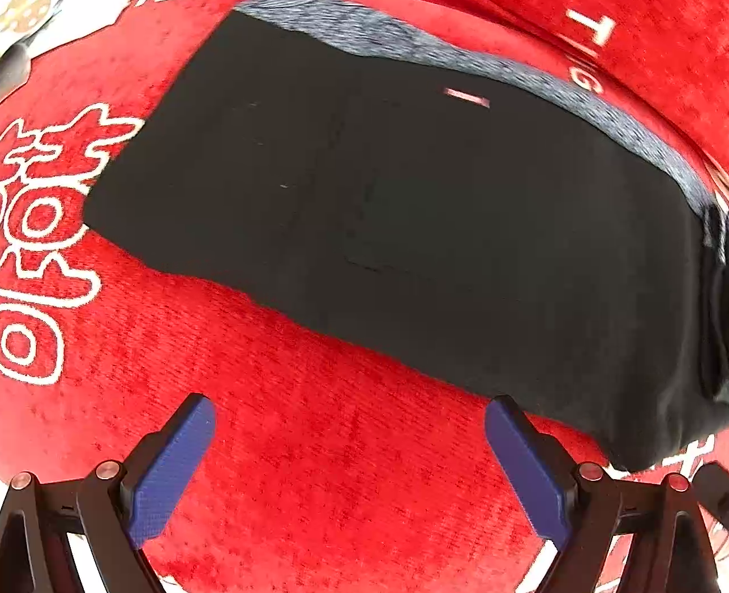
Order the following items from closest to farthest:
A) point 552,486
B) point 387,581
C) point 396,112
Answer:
point 552,486 → point 387,581 → point 396,112

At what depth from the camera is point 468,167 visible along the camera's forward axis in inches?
6.98

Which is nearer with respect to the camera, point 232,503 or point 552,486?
point 552,486

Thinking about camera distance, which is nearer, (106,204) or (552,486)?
(552,486)

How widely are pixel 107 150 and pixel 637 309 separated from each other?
0.34 meters

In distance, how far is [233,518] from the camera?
13.3 centimetres

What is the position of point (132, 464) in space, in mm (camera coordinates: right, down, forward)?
(-57, 42, 65)

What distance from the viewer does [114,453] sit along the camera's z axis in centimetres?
13.1

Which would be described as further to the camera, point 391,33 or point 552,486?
point 391,33

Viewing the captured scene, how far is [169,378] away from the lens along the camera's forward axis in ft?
0.47

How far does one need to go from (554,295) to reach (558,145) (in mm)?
103

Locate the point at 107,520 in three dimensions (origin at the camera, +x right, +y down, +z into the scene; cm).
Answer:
(-5.1, 4.5, 4.4)

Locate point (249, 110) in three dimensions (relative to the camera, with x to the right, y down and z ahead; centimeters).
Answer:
(-6.4, -10.7, 17.2)

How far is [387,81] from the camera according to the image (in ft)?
0.62

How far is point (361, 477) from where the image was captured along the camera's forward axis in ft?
0.46

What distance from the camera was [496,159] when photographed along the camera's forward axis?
0.18m

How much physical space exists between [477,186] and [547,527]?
16.2 centimetres

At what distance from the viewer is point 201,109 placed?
0.17 m

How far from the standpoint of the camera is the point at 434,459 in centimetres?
14.5

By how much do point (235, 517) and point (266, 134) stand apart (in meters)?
0.20

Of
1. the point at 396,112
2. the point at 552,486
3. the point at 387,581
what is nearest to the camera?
the point at 552,486

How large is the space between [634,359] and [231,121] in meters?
0.27

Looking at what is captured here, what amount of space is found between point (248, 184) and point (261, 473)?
139 mm
